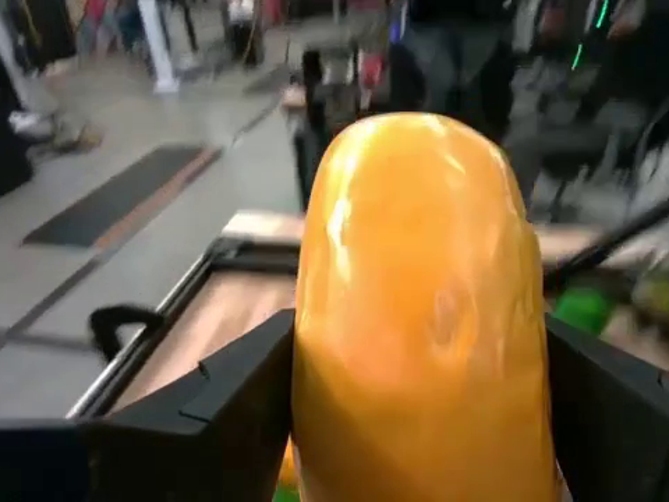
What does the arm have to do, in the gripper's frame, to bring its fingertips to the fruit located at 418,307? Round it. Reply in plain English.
0.00 m left, 0.02 m up and 0.02 m back to reach the fruit located at 418,307.
